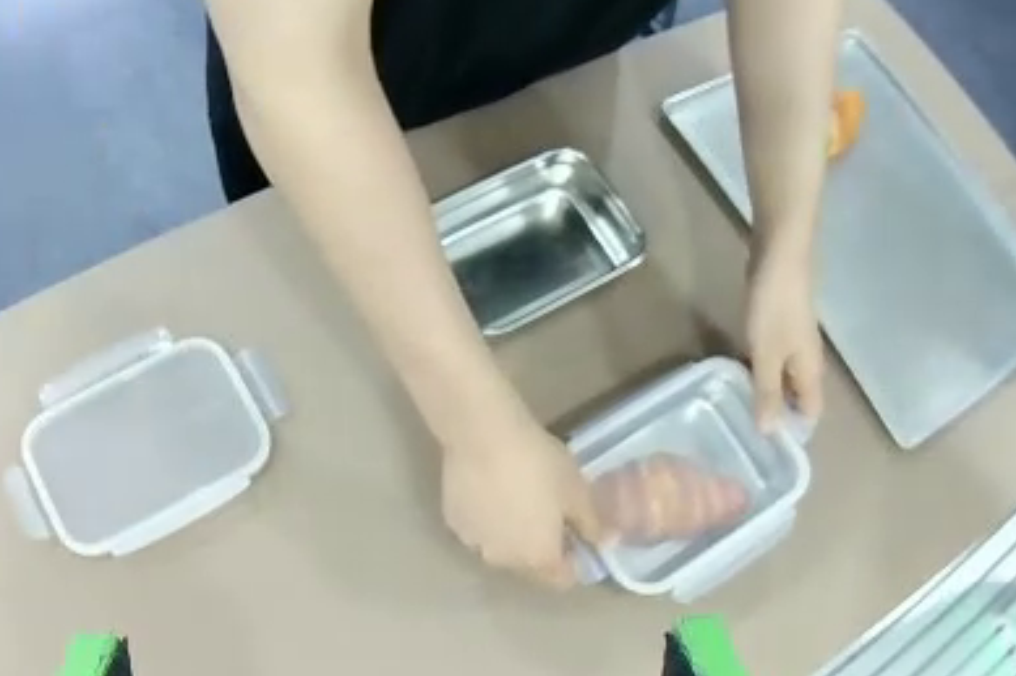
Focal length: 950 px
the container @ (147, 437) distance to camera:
74.2 centimeters.
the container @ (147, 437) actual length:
23.5 centimeters.
